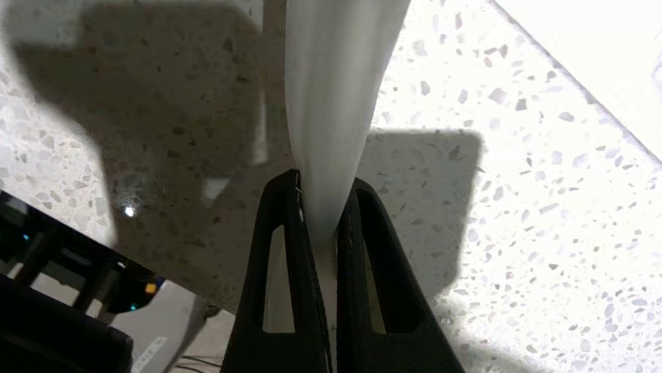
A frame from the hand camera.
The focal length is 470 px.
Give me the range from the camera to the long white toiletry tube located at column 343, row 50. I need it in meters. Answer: Around 0.098 m.
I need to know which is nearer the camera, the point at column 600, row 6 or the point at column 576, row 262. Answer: The point at column 600, row 6.
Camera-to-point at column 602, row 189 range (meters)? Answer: Around 0.162 m.
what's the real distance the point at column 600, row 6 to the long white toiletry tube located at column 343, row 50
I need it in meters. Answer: Around 0.084 m.
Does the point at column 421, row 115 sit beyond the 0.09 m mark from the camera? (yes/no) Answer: Yes.
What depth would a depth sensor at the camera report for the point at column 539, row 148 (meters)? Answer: Around 0.153 m.
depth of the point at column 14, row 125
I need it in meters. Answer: Around 0.129 m.
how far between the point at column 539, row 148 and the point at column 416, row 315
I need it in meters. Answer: Around 0.088 m.
